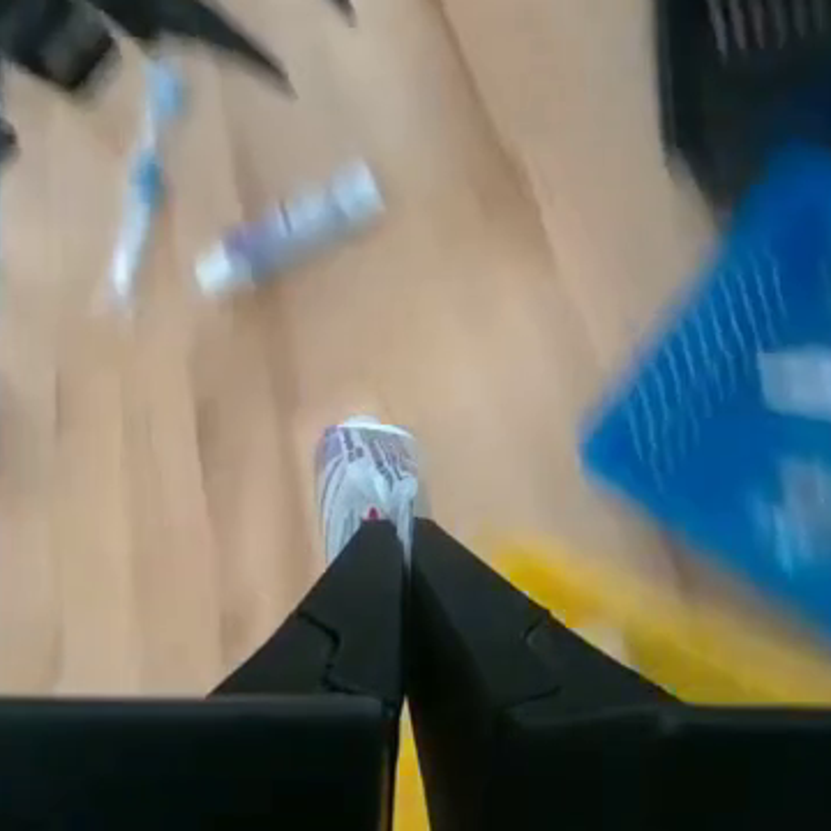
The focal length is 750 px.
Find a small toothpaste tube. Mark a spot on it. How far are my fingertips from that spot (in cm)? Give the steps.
Where the fingertips would meet: at (409, 547), depth ≈ 10.9 cm
Small toothpaste tube: at (326, 215), depth ≈ 36.9 cm
Forward = object depth − fingertip depth = 36.9 − 10.9 = 26.0 cm
Right of the fingertips ≈ -1.6 cm
Down from the fingertips ≈ -11.9 cm
Straight-line distance = √(forward² + right² + down²) = √(26.0² + (-1.6)² + (-11.9)²) = 28.6 cm
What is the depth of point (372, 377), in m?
0.334
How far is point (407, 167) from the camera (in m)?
0.371
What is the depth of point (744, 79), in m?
0.302
